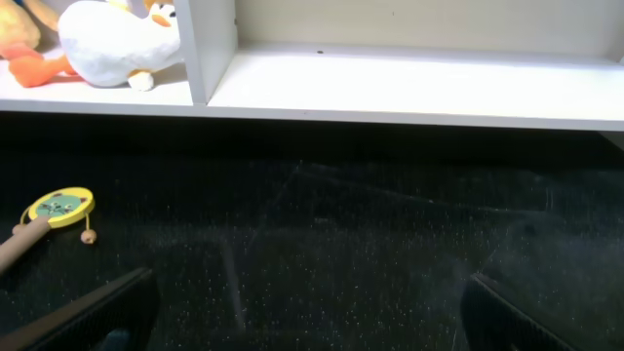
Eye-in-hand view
After exchanging the two side halves of this picture, would the left half contain the white plush goose at (x=118, y=44)? -> no
If the gripper shifted slightly right, as seen from its camera, would its distance to the white plush goose at (x=118, y=44) become smaller or larger? -> larger
To slide the wooden handle at (x=22, y=240) toward the centre of the photo, which side of it should I push, right or left? -> left
Which of the wooden handle at (x=22, y=240) or the white plush goose at (x=118, y=44) sits with a smaller gap to the image's lower border? -> the wooden handle
